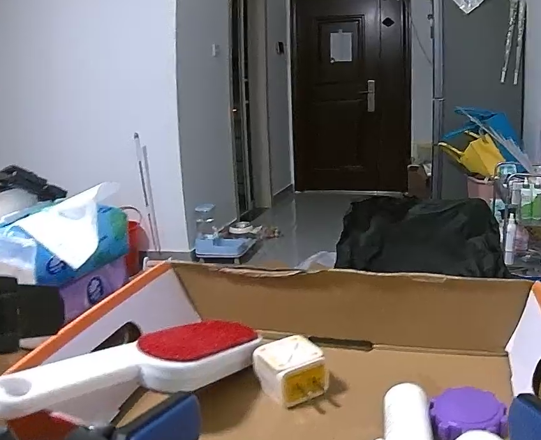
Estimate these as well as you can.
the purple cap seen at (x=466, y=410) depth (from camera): 26.4 centimetres
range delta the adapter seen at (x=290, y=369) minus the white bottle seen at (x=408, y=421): 6.1 centimetres
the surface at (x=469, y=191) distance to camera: 246.6 centimetres
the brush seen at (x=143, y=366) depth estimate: 28.4 centimetres
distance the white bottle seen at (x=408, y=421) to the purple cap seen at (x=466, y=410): 4.6 centimetres
